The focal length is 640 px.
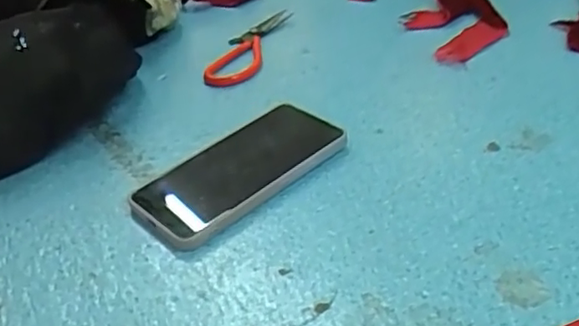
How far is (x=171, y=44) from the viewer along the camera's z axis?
27.02 inches

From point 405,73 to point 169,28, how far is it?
0.903 feet

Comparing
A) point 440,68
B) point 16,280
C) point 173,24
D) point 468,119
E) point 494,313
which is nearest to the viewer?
point 494,313

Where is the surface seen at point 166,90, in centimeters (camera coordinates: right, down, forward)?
(-11.7, -6.9, 60.8)

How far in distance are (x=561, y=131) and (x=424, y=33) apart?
0.668 feet

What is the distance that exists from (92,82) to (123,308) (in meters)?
0.19

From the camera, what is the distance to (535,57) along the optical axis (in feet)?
1.95

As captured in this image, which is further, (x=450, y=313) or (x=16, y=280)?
(x=16, y=280)

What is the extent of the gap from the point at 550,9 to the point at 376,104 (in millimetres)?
248

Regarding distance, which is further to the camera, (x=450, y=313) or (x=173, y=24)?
(x=173, y=24)

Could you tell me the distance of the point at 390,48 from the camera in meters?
0.62

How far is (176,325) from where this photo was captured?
37.9cm

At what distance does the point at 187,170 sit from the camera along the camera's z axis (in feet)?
1.58

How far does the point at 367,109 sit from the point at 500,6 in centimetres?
24.2

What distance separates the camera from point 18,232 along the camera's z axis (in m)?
0.46

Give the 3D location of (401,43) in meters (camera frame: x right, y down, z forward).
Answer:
(0.111, -0.118, 0.635)

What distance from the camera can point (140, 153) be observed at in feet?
1.72

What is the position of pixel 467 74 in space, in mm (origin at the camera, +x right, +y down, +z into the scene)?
(161, -80, 580)

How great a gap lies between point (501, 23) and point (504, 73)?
0.09m

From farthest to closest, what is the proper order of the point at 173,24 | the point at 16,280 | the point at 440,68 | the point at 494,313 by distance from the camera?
the point at 173,24 → the point at 440,68 → the point at 16,280 → the point at 494,313

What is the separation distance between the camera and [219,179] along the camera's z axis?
1.540 feet

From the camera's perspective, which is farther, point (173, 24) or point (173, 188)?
point (173, 24)

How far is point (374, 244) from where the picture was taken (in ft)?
1.37
